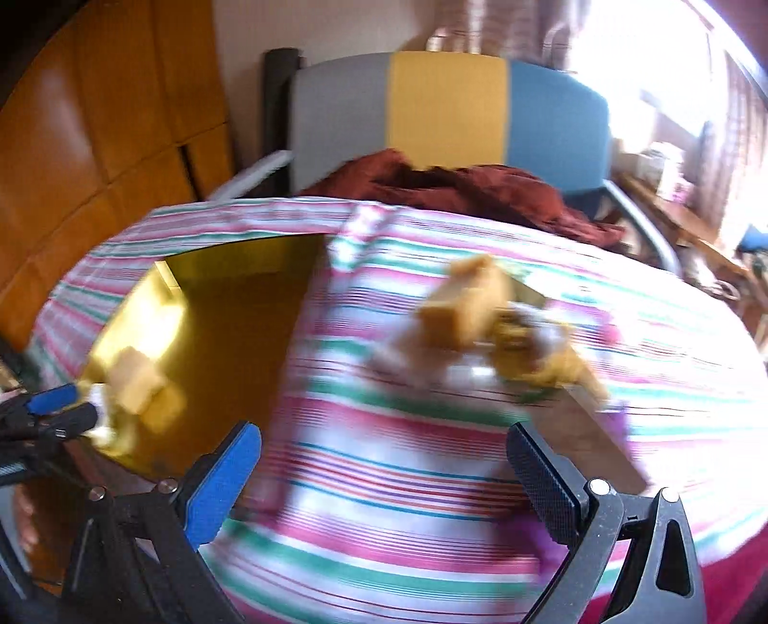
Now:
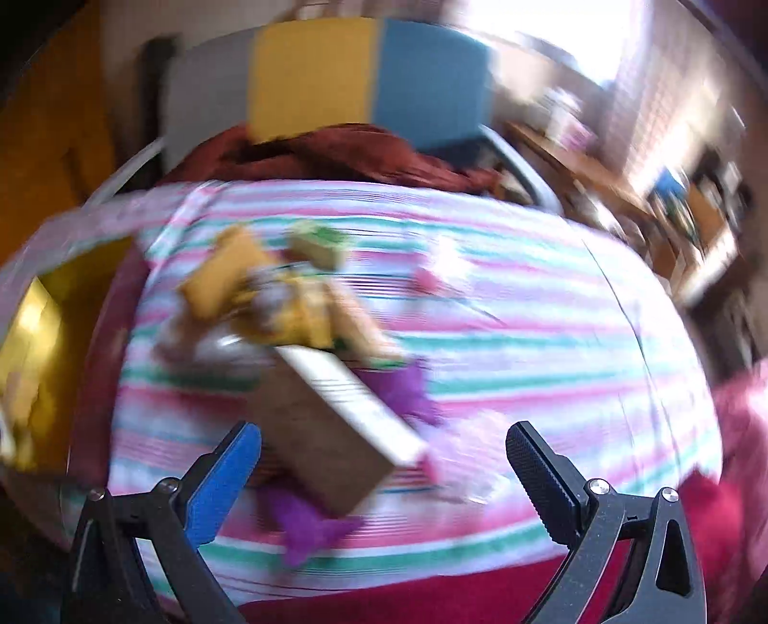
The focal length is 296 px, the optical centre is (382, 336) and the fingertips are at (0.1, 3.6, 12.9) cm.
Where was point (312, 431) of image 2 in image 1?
[590, 461]
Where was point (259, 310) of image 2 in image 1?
[532, 347]
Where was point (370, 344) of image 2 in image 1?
[599, 388]
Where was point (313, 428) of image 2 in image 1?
[591, 459]
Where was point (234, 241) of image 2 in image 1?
[491, 273]
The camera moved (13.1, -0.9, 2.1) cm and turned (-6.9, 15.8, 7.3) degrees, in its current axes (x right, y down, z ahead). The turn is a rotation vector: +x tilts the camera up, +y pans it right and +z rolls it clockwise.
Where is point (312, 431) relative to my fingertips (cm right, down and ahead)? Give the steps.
In image 1: (590, 461)
Lens distortion: too large to triangulate
Depth ≈ 15.7 cm
Right of the camera ≈ -3.9 cm
Down from the camera ≈ 5.3 cm
From the fingertips = (right, down, depth) - fingertips = (-3.9, 5.3, 15.7) - (0.1, 3.6, 12.9) = (-4.0, 1.7, 2.8) cm
Would the fingertips close on that exact spot? no
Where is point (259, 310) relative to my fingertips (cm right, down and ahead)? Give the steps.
In image 1: (532, 347)
Lens distortion: too large to triangulate
Depth ≈ 18.3 cm
Right of the camera ≈ -8.1 cm
Down from the camera ≈ -1.7 cm
From the fingertips = (right, down, depth) - fingertips = (-8.1, -1.7, 18.3) - (0.1, 3.6, 12.9) = (-8.2, -5.3, 5.4) cm
Would the fingertips close on that exact spot? no
